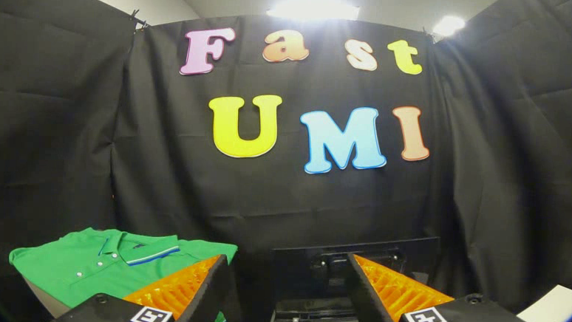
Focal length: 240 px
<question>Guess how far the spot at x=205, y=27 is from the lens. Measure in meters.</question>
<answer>roughly 1.116 m</answer>
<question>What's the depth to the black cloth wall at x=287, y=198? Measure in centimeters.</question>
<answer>roughly 101.8 cm</answer>
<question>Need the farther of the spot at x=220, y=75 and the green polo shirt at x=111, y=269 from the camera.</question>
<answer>the spot at x=220, y=75</answer>
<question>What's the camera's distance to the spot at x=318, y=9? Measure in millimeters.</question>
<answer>roughly 2311 mm</answer>
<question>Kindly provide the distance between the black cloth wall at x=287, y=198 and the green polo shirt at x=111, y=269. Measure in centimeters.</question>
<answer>roughly 80.2 cm</answer>
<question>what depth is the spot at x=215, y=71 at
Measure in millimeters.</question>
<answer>roughly 1097 mm</answer>
